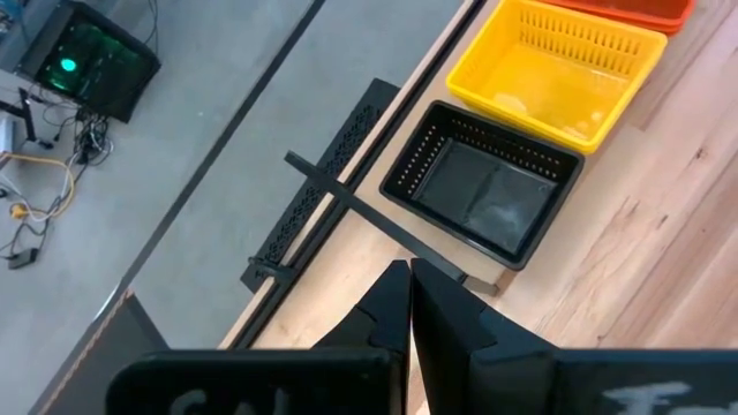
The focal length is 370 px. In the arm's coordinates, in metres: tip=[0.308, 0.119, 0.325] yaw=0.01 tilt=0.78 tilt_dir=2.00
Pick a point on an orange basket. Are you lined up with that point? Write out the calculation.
Orange basket: at (664, 23)
Where the gripper would land if lowered vertically: (500, 326)
Gap right in the image: about 0.179 m
Gap up in the image: about 0.251 m
Image right, in the arm's axes = (cos(yaw), sin(yaw)) = (cos(0.01), sin(0.01)) = (1.000, 0.010)
Image up, in the arm's axes = (-sin(yaw), cos(yaw)) = (-0.010, 1.000)
Move = gap right * image right + gap up * image up = 0.179 * (1.000, 0.010) + 0.251 * (-0.010, 1.000) = (0.176, 0.253) m
Goal = tip + move = (0.308, 0.119) + (0.176, 0.253) = (0.484, 0.372) m
Distance to move = sqrt(0.176^2 + 0.253^2) = 0.308 m
Lined up (within 0.02 m)? 0.308 >= 0.02, so no
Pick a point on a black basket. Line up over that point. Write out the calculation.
Black basket: at (480, 178)
Where the gripper would land if lowered vertically: (500, 326)
Gap right in the image: about 0.001 m
Gap up in the image: about 0.153 m
Image right, in the arm's axes = (cos(yaw), sin(yaw)) = (cos(0.01), sin(0.01)) = (1.000, 0.010)
Image up, in the arm's axes = (-sin(yaw), cos(yaw)) = (-0.010, 1.000)
Move = gap right * image right + gap up * image up = 0.001 * (1.000, 0.010) + 0.153 * (-0.010, 1.000) = (-0.001, 0.153) m
Goal = tip + move = (0.308, 0.119) + (-0.001, 0.153) = (0.307, 0.272) m
Distance to move = sqrt((-0.001)^2 + 0.153^2) = 0.153 m
Lined up already (within 0.02 m)? 0.153 >= 0.02, so no
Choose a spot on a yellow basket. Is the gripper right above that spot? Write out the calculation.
Yellow basket: at (551, 69)
Where the gripper would land if lowered vertically: (500, 326)
Gap right in the image: about 0.087 m
Gap up in the image: about 0.253 m
Image right, in the arm's axes = (cos(yaw), sin(yaw)) = (cos(0.01), sin(0.01)) = (1.000, 0.010)
Image up, in the arm's axes = (-sin(yaw), cos(yaw)) = (-0.010, 1.000)
Move = gap right * image right + gap up * image up = 0.087 * (1.000, 0.010) + 0.253 * (-0.010, 1.000) = (0.084, 0.254) m
Goal = tip + move = (0.308, 0.119) + (0.084, 0.254) = (0.392, 0.373) m
Distance to move = sqrt(0.084^2 + 0.254^2) = 0.268 m
Lined up (within 0.02 m)? 0.268 >= 0.02, so no
